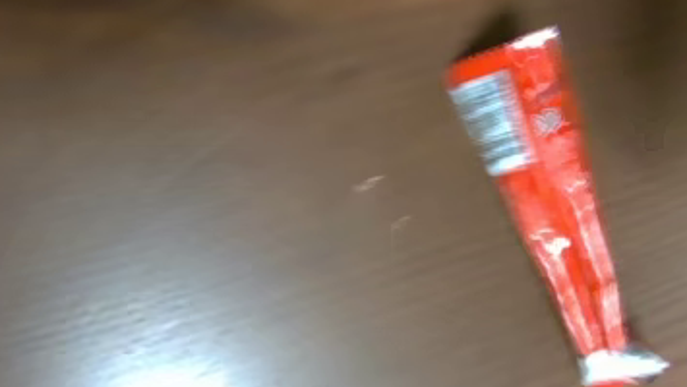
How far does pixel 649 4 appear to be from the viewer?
0.768 feet

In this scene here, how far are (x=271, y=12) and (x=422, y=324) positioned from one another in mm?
117

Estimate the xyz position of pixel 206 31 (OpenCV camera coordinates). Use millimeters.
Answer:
(-39, -46, 181)

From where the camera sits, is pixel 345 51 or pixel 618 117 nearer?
pixel 345 51

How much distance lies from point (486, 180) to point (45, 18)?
0.476 ft

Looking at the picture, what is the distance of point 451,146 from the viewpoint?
8.44 inches

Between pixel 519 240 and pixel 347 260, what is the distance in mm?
69

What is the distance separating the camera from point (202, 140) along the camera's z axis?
186 mm

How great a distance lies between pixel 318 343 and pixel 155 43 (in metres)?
0.106

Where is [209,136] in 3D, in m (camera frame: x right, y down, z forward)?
(-0.039, -0.017, 0.186)

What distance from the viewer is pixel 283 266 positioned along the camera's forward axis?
0.201 meters

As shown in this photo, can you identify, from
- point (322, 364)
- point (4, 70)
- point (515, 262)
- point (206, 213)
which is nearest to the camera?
point (4, 70)

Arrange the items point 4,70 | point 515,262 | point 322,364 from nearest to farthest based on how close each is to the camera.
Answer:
1. point 4,70
2. point 322,364
3. point 515,262

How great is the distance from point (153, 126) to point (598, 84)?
15.9 centimetres

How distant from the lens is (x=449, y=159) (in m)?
0.215

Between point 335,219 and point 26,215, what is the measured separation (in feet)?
0.290

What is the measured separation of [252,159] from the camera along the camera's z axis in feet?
0.629

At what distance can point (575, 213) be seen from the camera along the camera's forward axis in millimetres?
217

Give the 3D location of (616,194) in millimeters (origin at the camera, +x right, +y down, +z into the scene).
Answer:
(109, 0, 244)

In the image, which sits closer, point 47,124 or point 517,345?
point 47,124

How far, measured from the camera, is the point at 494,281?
0.756 feet

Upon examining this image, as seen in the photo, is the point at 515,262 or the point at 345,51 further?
the point at 515,262

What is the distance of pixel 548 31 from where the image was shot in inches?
8.67
